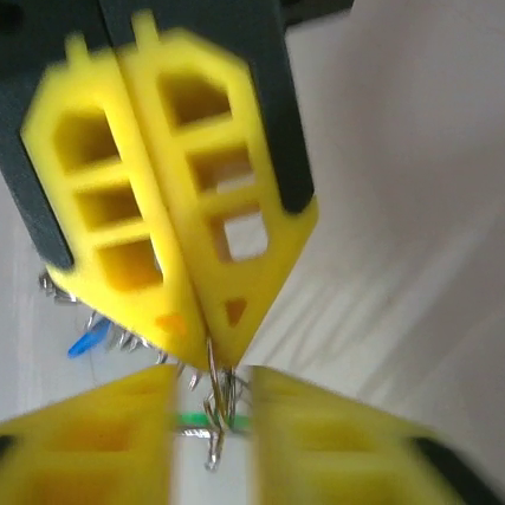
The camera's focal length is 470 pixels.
| camera-to-blue key at (85, 340) distance | 26 cm |
| the blue key at (85, 340) left-right offset from the fingertips | 7 cm left |
